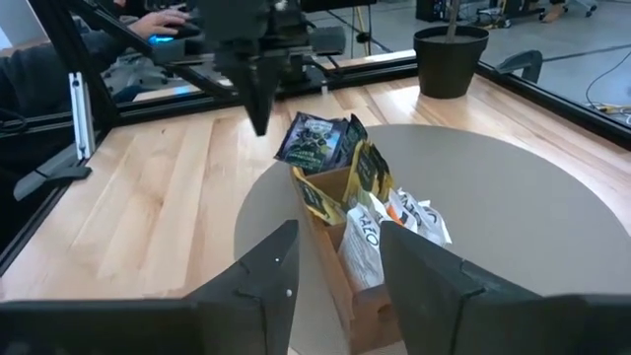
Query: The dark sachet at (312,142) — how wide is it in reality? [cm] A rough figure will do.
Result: Somewhere near 6cm.
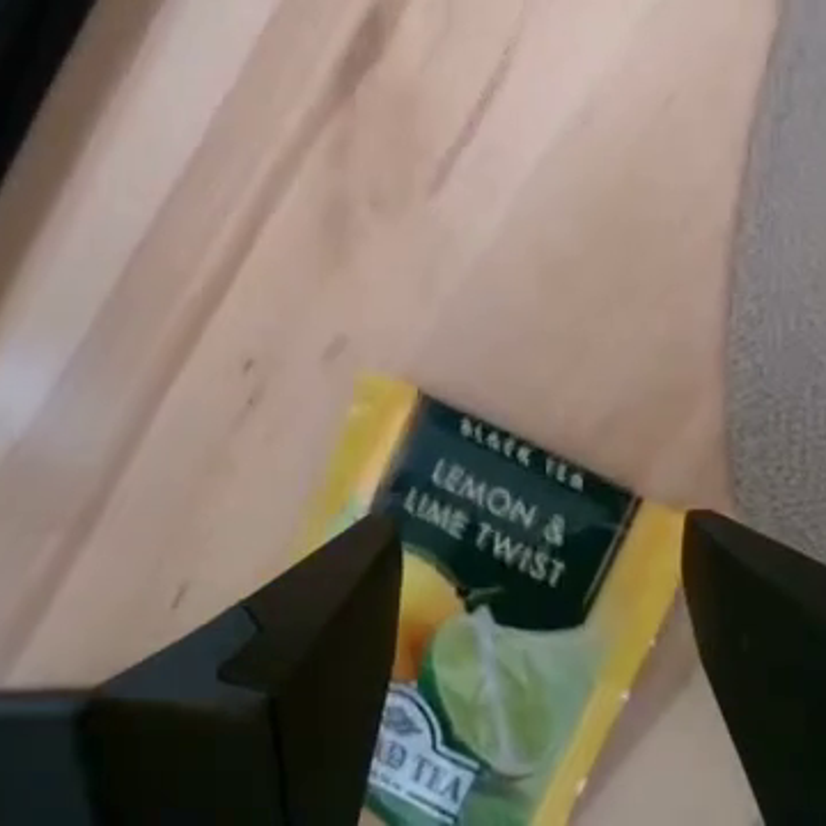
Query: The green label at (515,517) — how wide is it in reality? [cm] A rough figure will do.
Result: Somewhere near 3cm.
